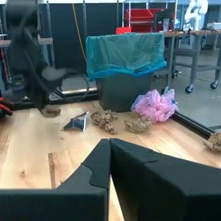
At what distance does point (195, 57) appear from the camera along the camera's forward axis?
10.974 feet

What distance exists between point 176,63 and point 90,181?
3.875m

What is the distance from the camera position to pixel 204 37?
329.9 cm

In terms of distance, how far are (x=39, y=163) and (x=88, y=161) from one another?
36.1 cm

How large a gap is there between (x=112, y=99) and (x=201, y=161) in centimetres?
31.2

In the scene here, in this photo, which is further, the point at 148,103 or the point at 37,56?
the point at 148,103

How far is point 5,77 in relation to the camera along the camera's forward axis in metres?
2.532

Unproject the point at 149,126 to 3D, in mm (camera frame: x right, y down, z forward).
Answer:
(100, 43, 535)

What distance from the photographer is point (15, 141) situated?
0.478m

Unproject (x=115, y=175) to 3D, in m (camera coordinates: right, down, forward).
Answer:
(0.002, 0.026, 0.080)

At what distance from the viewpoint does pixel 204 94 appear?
3327mm

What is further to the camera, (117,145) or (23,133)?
(23,133)

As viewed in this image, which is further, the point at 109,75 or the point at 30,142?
the point at 109,75

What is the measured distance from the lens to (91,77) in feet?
1.921

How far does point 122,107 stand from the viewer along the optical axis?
641 mm

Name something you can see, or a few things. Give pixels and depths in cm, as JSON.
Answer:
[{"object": "dark scrap", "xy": [76, 123], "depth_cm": 54.7}]

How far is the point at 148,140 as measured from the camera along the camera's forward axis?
0.485m
